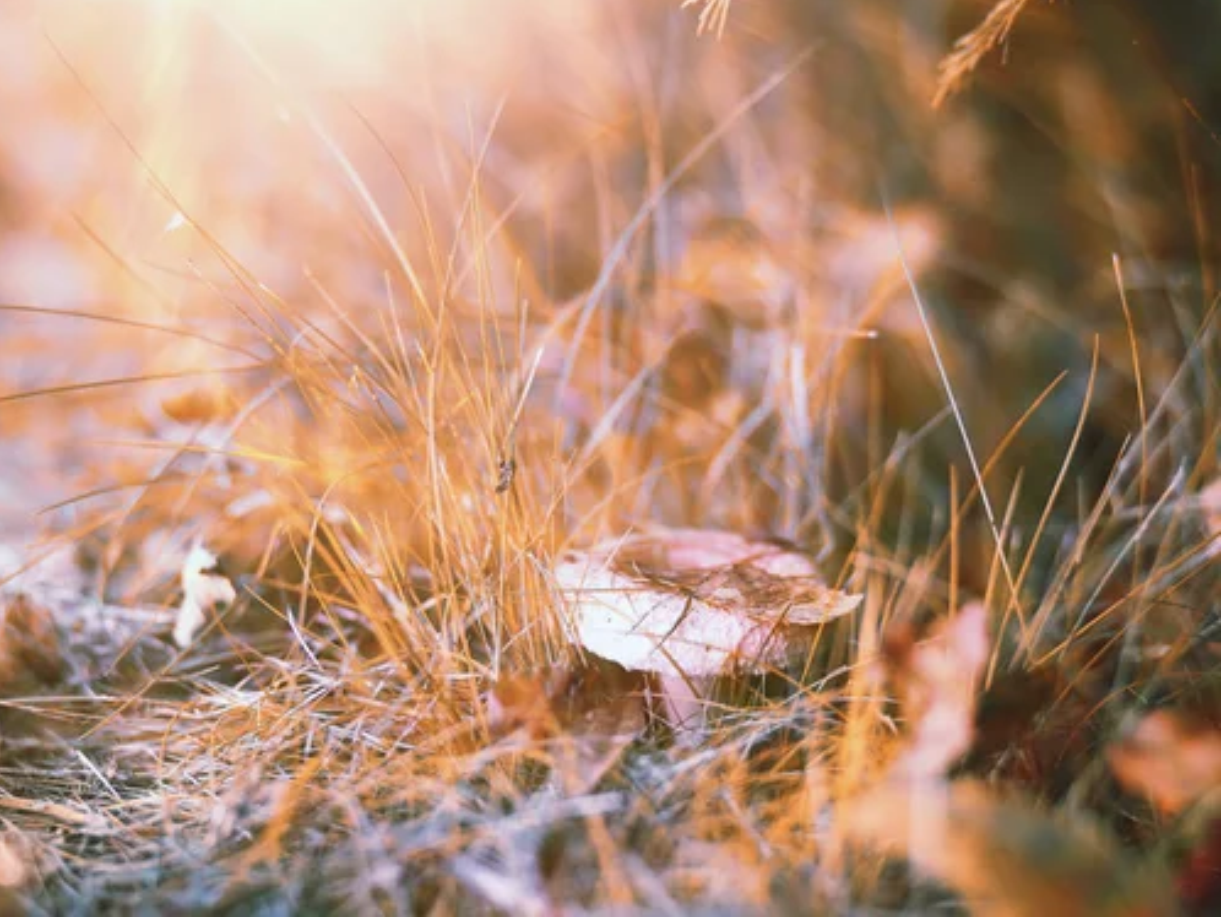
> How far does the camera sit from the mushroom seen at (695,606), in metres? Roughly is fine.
About 0.41 metres.
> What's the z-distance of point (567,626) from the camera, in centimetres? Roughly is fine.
43 centimetres or so.
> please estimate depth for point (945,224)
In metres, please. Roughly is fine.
Somewhere near 0.58 metres.
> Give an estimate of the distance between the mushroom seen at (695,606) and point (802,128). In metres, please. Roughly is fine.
Around 0.27 metres.
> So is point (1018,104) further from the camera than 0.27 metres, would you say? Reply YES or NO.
YES
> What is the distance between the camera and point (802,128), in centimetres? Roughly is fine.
That's 61 centimetres.
